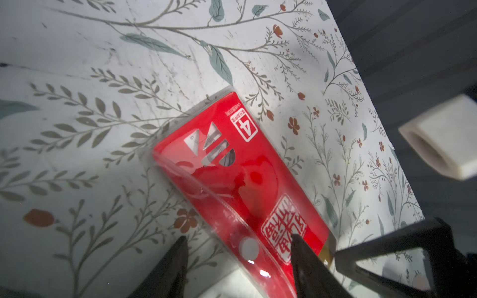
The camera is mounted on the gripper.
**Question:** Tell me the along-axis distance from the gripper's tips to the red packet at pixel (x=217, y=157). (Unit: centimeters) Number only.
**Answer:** 3.6

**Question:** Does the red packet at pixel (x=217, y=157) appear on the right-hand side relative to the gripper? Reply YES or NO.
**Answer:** NO

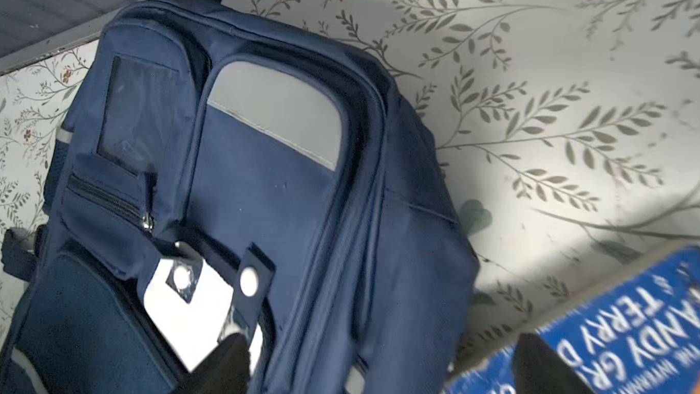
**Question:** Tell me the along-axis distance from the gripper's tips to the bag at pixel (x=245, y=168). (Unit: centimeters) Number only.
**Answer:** 11.8

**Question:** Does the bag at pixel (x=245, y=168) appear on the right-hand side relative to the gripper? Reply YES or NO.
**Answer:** NO

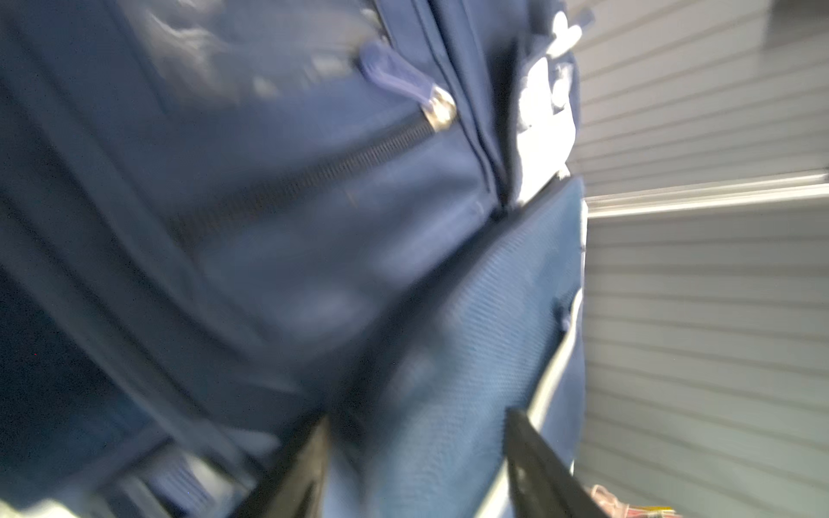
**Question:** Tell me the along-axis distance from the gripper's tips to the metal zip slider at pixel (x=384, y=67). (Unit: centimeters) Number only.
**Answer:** 6.8

